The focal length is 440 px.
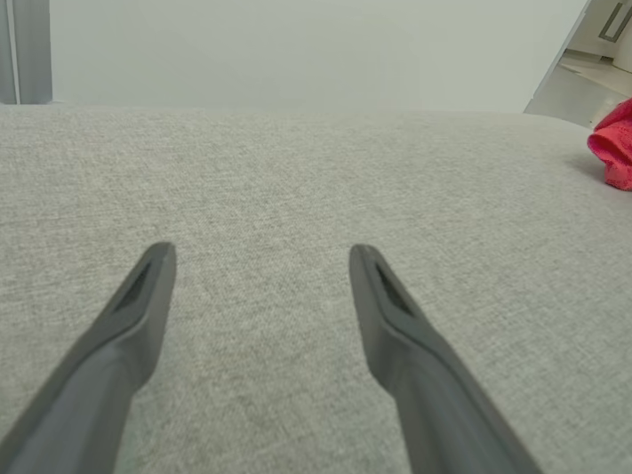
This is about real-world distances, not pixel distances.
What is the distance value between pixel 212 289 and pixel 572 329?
0.429 feet

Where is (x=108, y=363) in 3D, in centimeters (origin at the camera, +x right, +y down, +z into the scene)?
(-3.5, 2.1, 6.8)

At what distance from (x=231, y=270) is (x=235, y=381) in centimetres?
4.1

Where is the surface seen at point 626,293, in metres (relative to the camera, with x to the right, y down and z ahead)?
(0.132, 0.024, 0.205)

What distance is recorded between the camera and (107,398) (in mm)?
65

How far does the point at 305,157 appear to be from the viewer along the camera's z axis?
229 mm

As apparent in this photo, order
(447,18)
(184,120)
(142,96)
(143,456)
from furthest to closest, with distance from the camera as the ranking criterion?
(447,18), (142,96), (184,120), (143,456)

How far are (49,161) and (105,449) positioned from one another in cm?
13.7

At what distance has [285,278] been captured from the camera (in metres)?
0.14

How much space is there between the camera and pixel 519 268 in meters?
0.19

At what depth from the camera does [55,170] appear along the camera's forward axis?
0.15 meters

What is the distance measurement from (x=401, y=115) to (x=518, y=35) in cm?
64.8

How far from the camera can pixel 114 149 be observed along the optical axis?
0.18 meters

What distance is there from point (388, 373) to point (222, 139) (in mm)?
171

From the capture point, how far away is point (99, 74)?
48.4 centimetres

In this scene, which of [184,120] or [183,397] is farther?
[184,120]

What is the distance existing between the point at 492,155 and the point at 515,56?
70.3cm

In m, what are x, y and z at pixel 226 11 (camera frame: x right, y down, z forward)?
(-0.111, -0.283, 0.524)

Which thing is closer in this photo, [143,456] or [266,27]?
[143,456]

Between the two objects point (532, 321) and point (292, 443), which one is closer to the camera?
point (292, 443)

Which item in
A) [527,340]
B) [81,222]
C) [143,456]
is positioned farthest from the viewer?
[527,340]

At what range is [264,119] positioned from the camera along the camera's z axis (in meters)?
0.27

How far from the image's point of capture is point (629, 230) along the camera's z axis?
267mm
